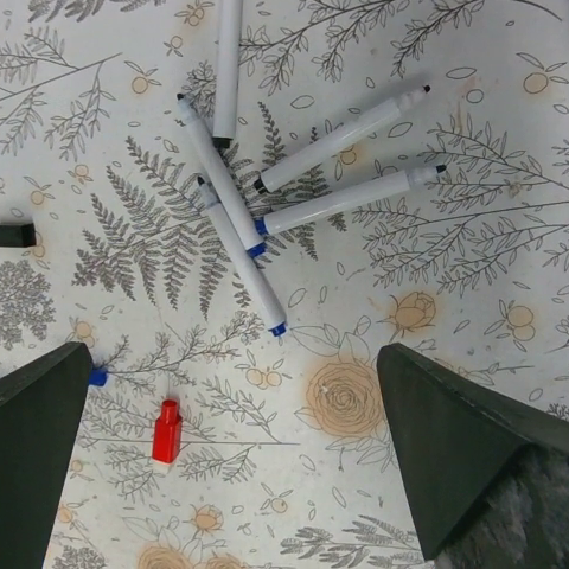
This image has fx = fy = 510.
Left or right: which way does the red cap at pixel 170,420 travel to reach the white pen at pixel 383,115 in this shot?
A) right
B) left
A)
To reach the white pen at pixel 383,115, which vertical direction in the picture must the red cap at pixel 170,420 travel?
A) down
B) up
B)
